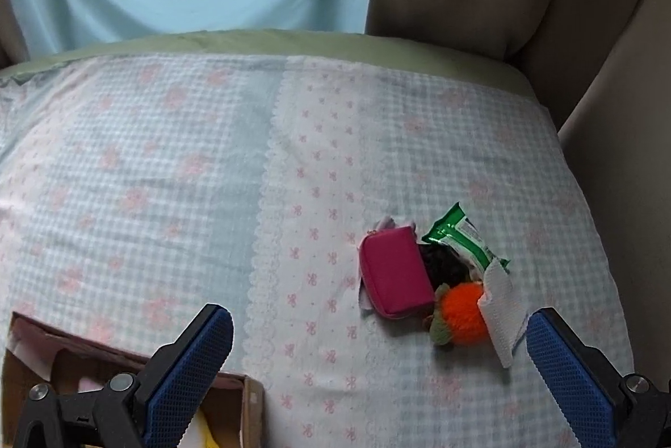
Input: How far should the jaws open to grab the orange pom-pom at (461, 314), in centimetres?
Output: 4.2 centimetres
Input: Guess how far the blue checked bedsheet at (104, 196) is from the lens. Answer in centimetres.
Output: 41.1 centimetres
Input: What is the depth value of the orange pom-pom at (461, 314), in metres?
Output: 0.363 metres
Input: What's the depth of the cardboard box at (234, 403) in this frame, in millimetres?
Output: 316 millimetres
